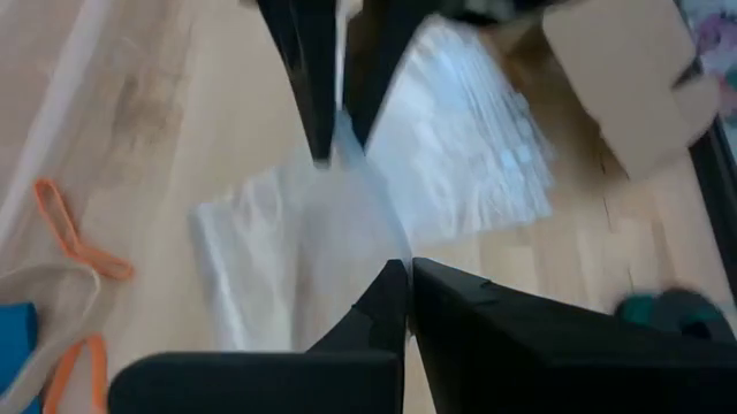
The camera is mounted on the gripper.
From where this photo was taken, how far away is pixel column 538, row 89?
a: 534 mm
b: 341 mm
b
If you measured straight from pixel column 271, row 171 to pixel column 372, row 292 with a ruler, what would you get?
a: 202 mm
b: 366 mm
a
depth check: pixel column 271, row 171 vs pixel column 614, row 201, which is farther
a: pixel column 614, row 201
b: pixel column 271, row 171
a
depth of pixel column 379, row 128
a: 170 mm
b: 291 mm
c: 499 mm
b
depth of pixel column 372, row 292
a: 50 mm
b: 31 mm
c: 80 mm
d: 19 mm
c
